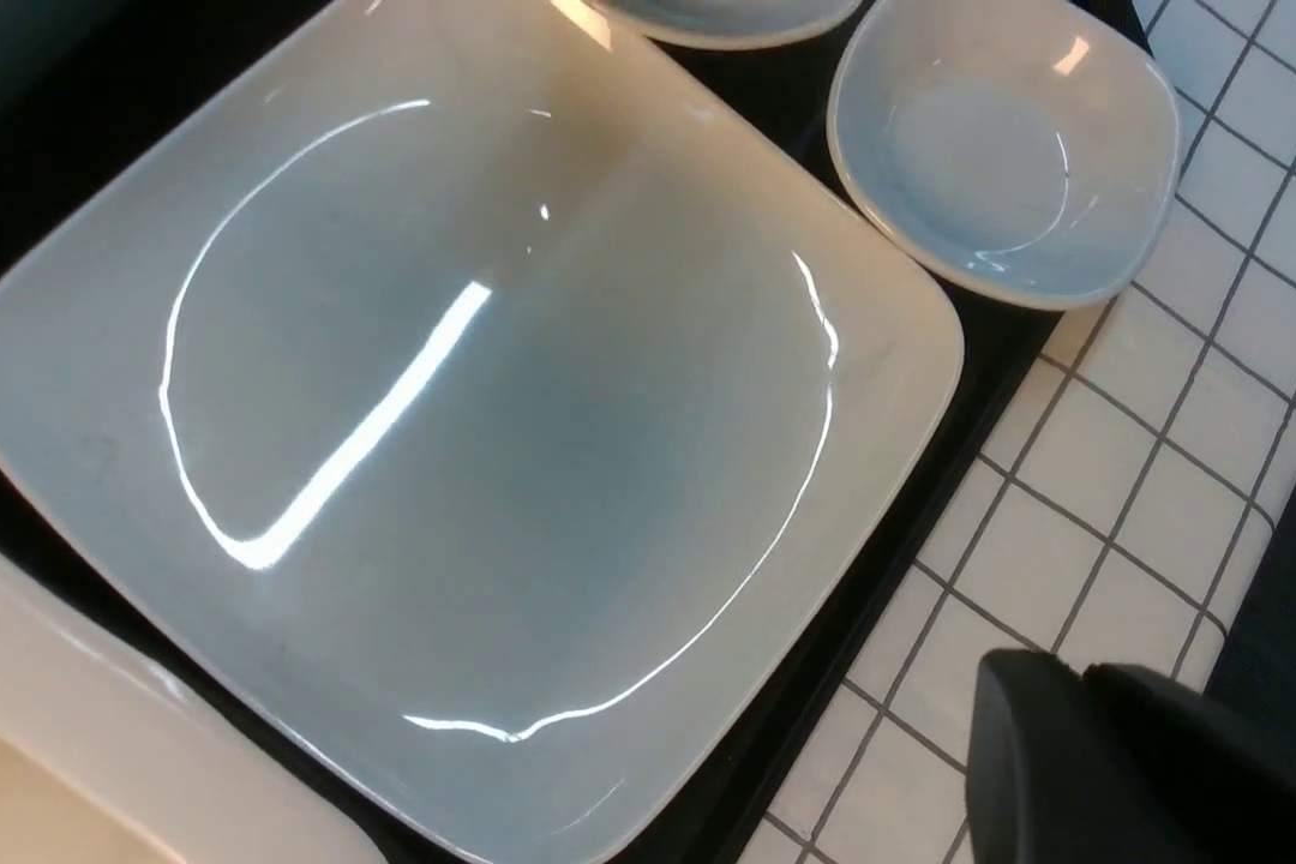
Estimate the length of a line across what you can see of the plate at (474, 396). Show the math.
Actual span ≈ 24.0 cm
Opposite edges: (165, 137), (785, 654)
Apparent span = √((785 − 165)² + (654 − 137)²) = 807 px
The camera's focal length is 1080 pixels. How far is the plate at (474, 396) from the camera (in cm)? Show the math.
Depth = focal length × actual span ÷ apparent span = 1080 × 24.0 ÷ 807 = 32.1 cm
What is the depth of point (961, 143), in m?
0.404
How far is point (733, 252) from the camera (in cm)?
36.8
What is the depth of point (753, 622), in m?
0.327
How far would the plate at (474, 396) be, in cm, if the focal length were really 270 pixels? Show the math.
Depth = focal length × actual span ÷ apparent span = 270 × 24.0 ÷ 807 = 8.0 cm
